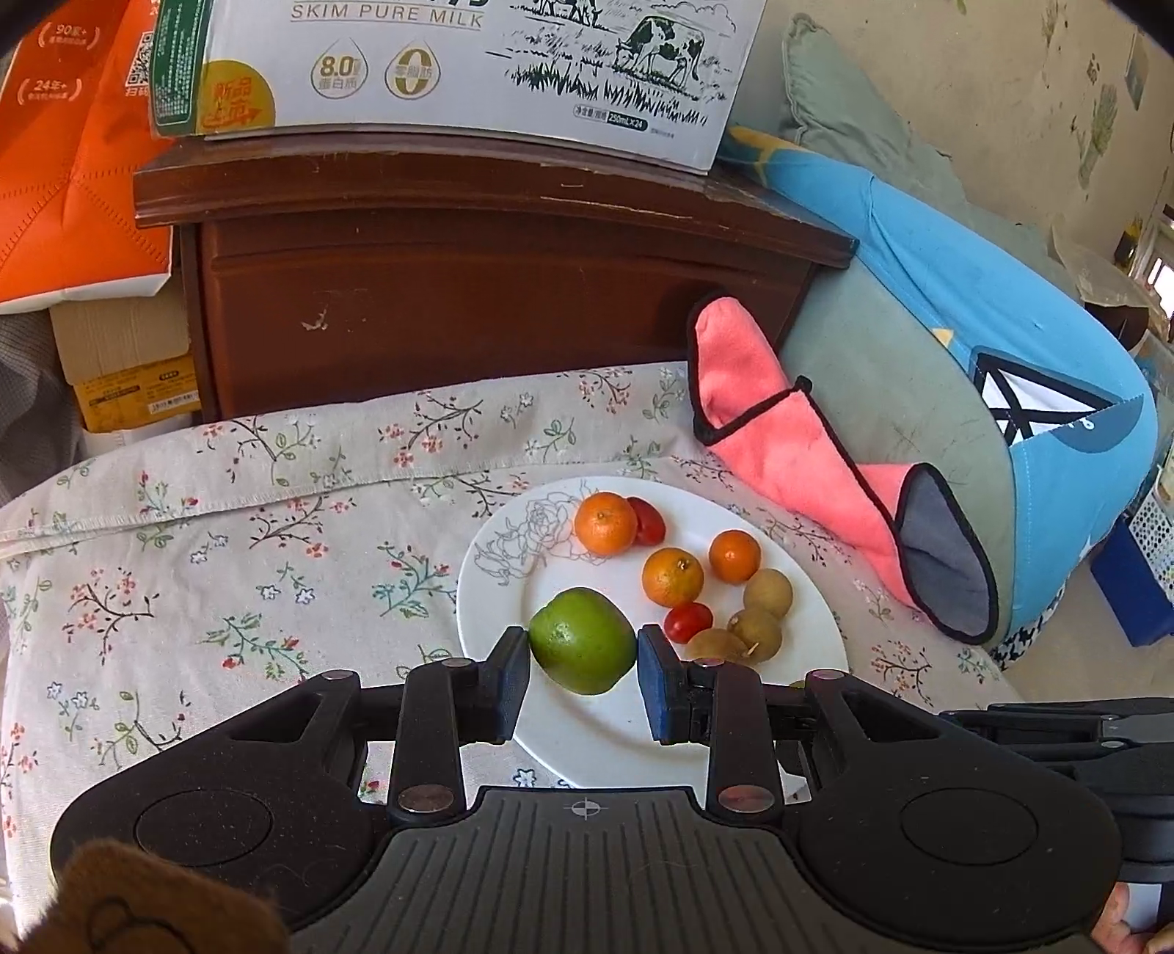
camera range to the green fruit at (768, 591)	27 cm
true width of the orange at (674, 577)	3 cm
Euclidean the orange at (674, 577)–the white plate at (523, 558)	7 cm
